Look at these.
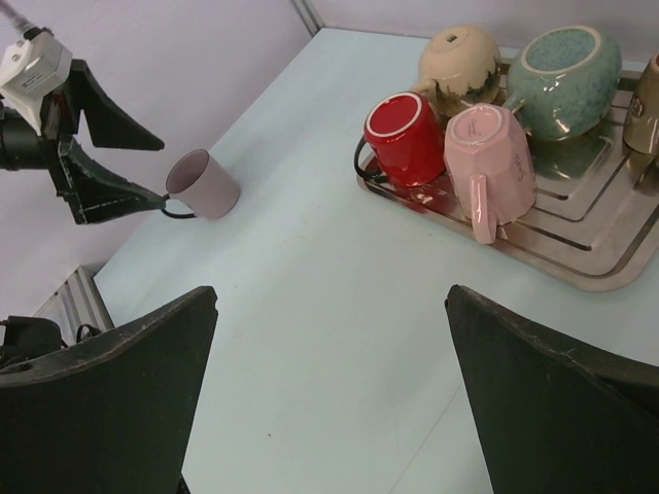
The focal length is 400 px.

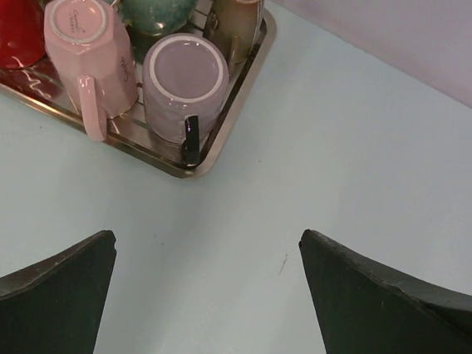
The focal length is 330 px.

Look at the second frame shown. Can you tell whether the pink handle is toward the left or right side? Left
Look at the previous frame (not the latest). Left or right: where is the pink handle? Right
